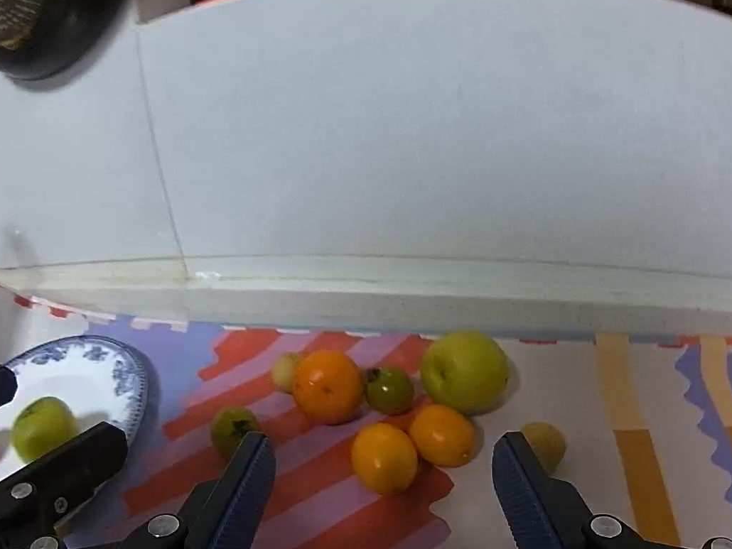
Input: The plate near (99, 376) stays put; if you carried the green apple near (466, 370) there, would you move it right or left across the image?
Output: left
Input: Which side of the image would the orange fruit near (327, 386) move toward on its way to the plate near (99, 376), the left or the right?
Output: left
Input: Please say whether the orange fruit near (327, 386) is too wide for gripper fingers that open to 10 cm. Return a boolean.
Output: false
